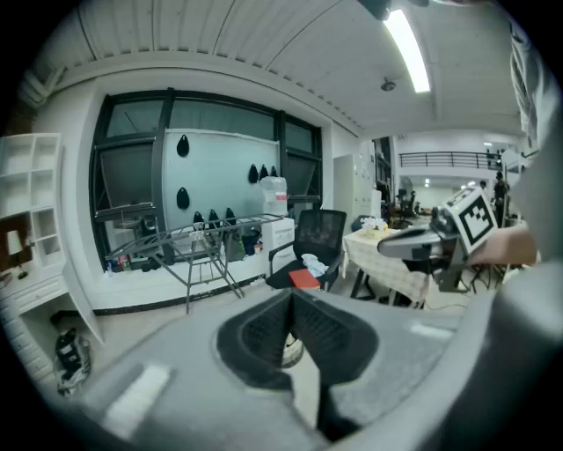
Query: Depth estimate for the spot at [374, 257], please.
Result: The spot at [374, 257] appears at a camera distance of 88 centimeters.
Query: Depth estimate for the spot at [303, 129], please.
Result: The picture puts the spot at [303, 129] at a depth of 229 centimeters.
Query: Say which is more distant from the camera: the spot at [322, 155] or the spot at [344, 288].
Result: Measured from the camera, the farther of the spot at [322, 155] and the spot at [344, 288] is the spot at [322, 155].
Query: What's the distance to the spot at [375, 285] from the camera position?
Result: The distance from the camera to the spot at [375, 285] comes out to 136 centimeters.
Query: Give an estimate of the distance between the spot at [303, 129] and the spot at [200, 210].
Result: A straight line from the spot at [303, 129] to the spot at [200, 210] would be 232 centimeters long.
Query: Which is farther away in this picture, the spot at [398, 296] or the spot at [200, 210]?
Result: Given the spot at [398, 296] and the spot at [200, 210], the farther one from the lens is the spot at [200, 210].
